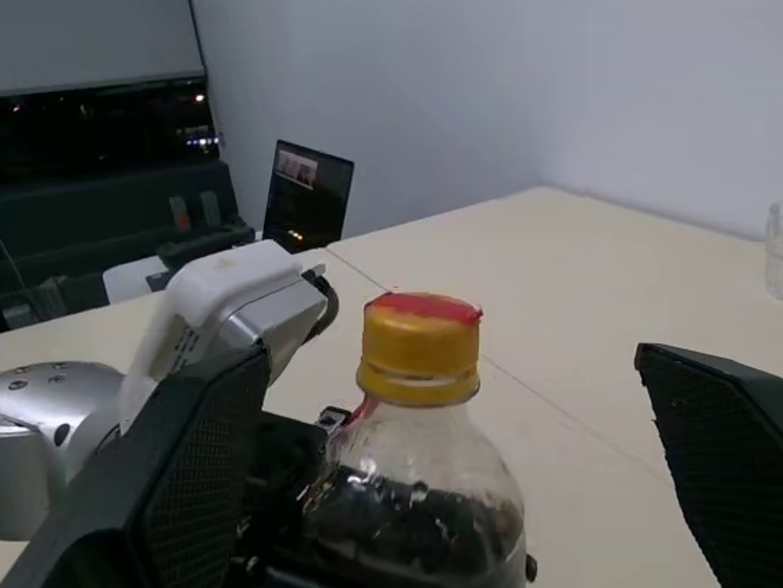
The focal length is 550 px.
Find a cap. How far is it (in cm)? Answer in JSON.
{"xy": [419, 346], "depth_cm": 11.9}
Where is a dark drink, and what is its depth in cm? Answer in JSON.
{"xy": [428, 521], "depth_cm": 12.9}
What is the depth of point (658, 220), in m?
0.70
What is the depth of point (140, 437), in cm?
6.5
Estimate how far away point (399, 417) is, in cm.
13.0
